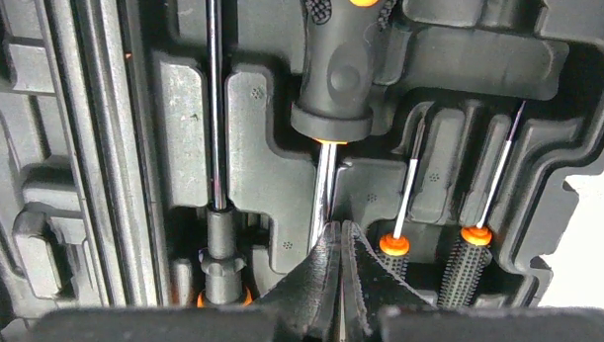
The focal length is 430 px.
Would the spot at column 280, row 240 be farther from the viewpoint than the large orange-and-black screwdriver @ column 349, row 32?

yes

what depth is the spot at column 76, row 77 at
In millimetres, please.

Somewhere near 123mm.

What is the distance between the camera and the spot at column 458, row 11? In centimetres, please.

Its depth is about 11.3cm.

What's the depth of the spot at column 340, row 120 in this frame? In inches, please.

It's about 5.0in away.

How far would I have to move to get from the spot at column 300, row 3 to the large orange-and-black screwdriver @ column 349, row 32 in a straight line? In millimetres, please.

Somewhere around 18mm.

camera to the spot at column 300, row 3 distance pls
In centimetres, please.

It's roughly 12.2cm from the lens.

